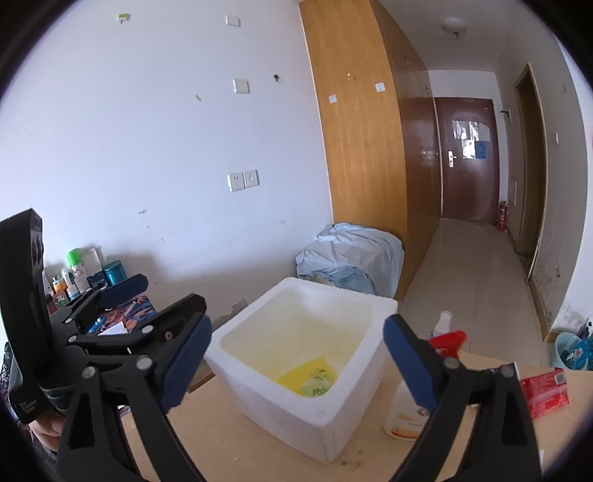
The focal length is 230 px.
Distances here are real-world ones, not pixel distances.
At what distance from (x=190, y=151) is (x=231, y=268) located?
1.966ft

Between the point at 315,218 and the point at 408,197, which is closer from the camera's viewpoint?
the point at 408,197

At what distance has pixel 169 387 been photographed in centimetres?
6.2

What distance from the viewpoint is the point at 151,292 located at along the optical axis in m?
0.804

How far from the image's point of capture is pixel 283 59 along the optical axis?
1.063 metres

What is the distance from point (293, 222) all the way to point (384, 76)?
1.131 meters

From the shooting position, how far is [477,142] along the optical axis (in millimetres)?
2297

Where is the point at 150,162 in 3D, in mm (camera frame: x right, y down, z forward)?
(-582, -356, 713)

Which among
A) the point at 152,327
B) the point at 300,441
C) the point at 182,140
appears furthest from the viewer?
the point at 182,140

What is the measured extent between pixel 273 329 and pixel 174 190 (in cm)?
78.8

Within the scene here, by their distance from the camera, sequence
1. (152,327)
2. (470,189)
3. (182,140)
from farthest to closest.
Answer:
(470,189) > (182,140) > (152,327)

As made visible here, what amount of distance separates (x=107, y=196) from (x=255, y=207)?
29.18 inches

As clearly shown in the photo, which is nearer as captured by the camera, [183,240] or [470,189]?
[183,240]

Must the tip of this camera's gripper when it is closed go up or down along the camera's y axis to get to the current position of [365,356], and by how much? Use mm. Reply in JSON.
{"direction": "down", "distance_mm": 58}

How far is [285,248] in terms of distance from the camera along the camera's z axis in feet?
4.511

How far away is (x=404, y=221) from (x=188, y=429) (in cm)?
149.1

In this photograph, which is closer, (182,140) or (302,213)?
(182,140)

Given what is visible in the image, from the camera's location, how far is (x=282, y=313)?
320 mm

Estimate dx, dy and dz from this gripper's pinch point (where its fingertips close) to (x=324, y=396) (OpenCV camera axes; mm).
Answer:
(20, 78, 26)

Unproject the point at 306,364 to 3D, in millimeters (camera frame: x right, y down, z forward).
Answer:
(14, 173, 323)

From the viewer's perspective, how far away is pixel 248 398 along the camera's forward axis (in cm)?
19.5

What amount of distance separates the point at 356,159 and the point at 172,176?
44.59 inches

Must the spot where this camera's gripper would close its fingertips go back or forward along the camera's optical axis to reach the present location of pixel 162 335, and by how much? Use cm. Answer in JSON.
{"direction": "back", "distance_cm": 2.7}

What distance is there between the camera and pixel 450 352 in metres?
0.140

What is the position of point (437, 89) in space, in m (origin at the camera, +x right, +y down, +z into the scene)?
(2.179, -2.540, 2.332)

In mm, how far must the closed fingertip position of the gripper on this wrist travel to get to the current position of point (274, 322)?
193

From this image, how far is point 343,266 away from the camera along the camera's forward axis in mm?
1204
